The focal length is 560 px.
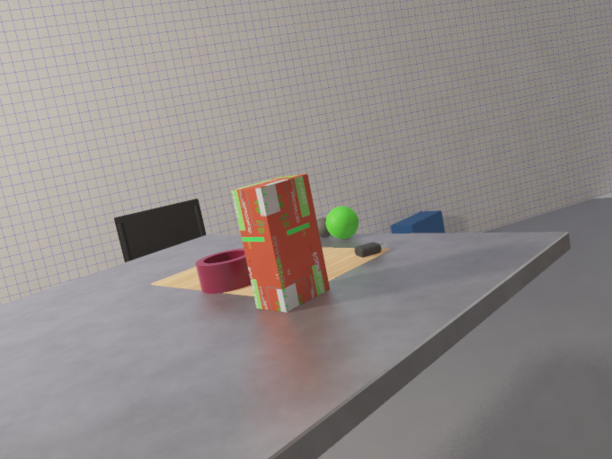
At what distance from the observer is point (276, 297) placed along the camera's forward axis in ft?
2.50

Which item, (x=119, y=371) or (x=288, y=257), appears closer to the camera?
(x=119, y=371)

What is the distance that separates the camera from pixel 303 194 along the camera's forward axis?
2.567 ft

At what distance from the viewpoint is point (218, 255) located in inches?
39.05

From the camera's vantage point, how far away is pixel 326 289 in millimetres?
815

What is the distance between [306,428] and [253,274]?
344 mm

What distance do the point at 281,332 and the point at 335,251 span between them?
0.39m

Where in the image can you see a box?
[281,242]

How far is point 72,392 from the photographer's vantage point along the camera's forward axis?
24.63 inches

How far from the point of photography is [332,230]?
3.686 ft

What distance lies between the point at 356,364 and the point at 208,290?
424 millimetres

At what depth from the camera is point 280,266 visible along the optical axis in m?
0.75

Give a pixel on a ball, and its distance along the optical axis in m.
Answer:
[342, 222], 1.110 m

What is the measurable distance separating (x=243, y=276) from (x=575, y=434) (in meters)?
1.40

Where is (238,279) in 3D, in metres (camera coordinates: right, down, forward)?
(-0.111, 0.083, 0.917)

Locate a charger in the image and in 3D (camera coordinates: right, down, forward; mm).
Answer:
[369, 249], at (109, 34, 963)

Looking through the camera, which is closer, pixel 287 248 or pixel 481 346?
pixel 287 248

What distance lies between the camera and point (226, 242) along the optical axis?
53.52 inches

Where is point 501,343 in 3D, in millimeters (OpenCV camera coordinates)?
(861, 502, 2511)

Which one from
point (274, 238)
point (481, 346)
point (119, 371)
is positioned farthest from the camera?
point (481, 346)
